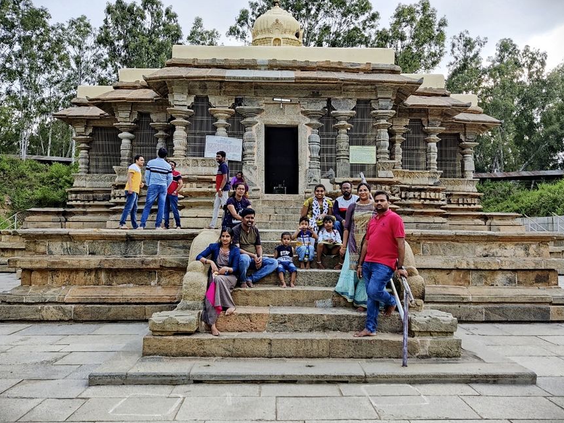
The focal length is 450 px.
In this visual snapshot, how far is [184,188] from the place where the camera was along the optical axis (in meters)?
10.3

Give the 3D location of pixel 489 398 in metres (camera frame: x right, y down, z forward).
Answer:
(1.77, 1.59, 3.85)

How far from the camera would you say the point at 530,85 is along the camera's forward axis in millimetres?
35312

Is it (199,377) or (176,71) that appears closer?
(199,377)

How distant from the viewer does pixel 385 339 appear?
15.6 ft

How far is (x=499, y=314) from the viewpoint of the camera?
6968mm

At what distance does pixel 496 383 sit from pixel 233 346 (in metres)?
2.55

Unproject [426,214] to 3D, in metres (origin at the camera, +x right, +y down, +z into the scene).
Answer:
(3.89, 0.07, 12.15)

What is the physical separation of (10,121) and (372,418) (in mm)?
40022

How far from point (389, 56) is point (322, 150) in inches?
174

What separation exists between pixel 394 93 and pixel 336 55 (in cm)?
291

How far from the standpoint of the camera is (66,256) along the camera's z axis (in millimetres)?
7013

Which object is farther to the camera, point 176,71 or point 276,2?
point 276,2

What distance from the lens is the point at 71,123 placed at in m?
14.8

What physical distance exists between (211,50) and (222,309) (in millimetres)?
9986

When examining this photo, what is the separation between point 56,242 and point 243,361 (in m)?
4.18

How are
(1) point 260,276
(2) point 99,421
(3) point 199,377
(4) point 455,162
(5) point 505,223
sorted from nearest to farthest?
(2) point 99,421, (3) point 199,377, (1) point 260,276, (5) point 505,223, (4) point 455,162

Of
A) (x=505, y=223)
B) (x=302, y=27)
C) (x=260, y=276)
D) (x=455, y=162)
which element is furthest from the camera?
(x=302, y=27)

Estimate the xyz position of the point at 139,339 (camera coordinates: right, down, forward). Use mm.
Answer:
(-1741, 1562, 5553)

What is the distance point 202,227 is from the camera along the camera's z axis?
9.60 meters

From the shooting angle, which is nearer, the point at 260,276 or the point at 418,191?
the point at 260,276

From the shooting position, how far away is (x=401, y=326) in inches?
198

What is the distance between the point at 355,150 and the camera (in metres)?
11.1
